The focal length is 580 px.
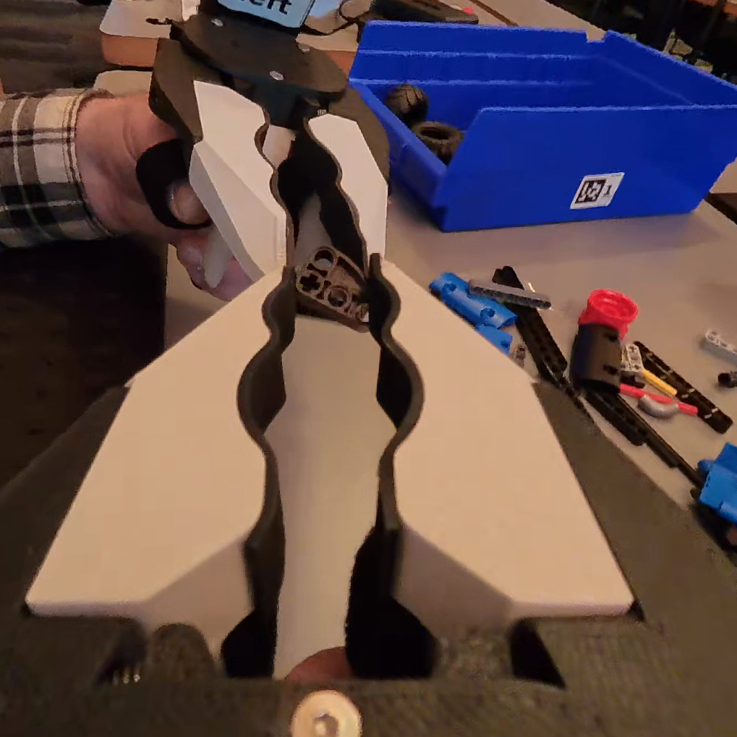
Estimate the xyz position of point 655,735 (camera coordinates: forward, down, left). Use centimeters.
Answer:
(5.4, 3.1, -2.4)

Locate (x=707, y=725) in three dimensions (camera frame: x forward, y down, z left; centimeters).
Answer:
(5.8, 3.2, -3.1)

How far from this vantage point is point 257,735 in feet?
0.17

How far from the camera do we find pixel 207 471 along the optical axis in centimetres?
7.8

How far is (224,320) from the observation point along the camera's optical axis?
0.351ft

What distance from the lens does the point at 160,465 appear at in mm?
79

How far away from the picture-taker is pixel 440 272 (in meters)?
0.42

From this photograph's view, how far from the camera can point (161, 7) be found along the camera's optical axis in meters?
0.71

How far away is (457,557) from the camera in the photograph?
0.07 meters

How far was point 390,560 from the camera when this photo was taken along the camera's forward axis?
3.18 inches

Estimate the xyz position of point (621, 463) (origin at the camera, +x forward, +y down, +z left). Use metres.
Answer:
(0.084, 0.013, -0.034)

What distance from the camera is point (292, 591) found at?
9.34 inches
